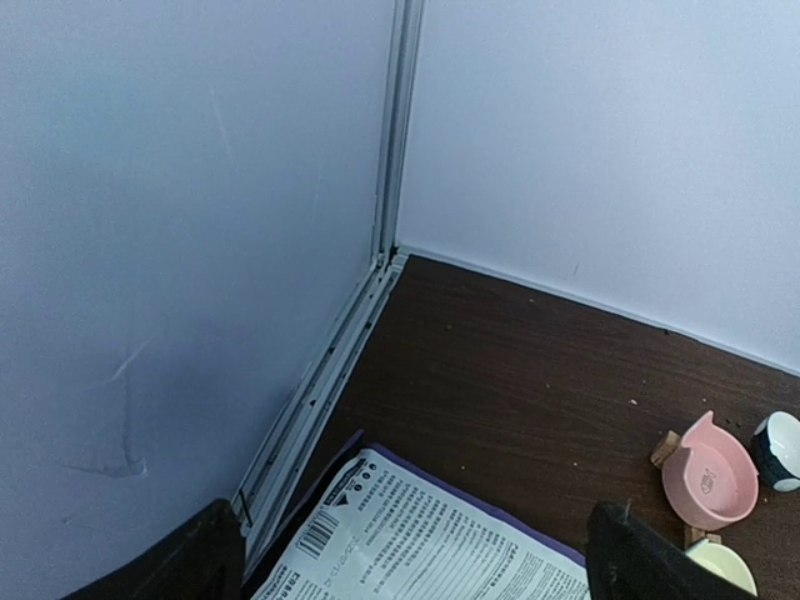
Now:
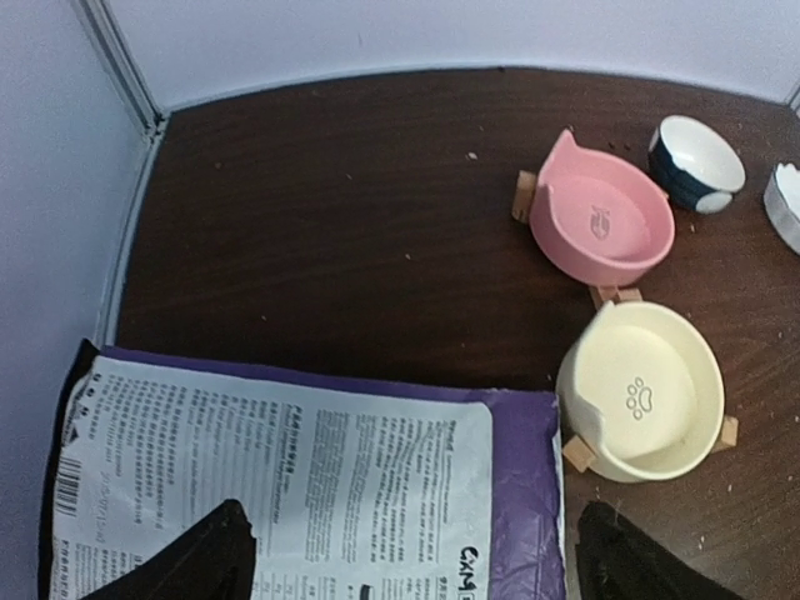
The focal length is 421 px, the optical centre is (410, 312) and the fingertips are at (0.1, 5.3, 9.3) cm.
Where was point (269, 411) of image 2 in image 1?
[499, 542]
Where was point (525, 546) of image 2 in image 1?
out of view
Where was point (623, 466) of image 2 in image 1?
out of view
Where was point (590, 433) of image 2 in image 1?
out of view
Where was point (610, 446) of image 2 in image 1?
out of view
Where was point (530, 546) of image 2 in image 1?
out of view
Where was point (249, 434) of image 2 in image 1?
[481, 552]
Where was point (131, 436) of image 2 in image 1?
[395, 522]
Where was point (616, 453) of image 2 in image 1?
out of view
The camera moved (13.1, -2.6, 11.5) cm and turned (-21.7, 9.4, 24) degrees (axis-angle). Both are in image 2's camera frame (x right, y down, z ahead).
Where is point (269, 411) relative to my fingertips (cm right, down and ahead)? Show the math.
Match in image 1: (499, 542)
Lens distortion: too large to triangulate
Depth ≈ 20.8 cm
Right of the camera ≈ -7.4 cm
Down from the camera ≈ 5.2 cm
From the fingertips = (right, down, depth) − fingertips = (-7.4, 5.2, 20.8) − (0.1, 5.3, 9.3) = (-7.5, -0.1, 11.5) cm
Would closing now pinch that exact spot? no
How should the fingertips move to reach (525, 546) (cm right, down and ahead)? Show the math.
Match in image 1: out of view, so can't triangulate
Depth ≈ 22.2 cm
Right of the camera ≈ 6.9 cm
Down from the camera ≈ 14.1 cm
From the fingertips = (right, down, depth) − fingertips = (6.9, 14.1, 22.2) − (0.1, 5.3, 9.3) = (6.8, 8.8, 12.9) cm
Would closing now pinch that exact spot? no
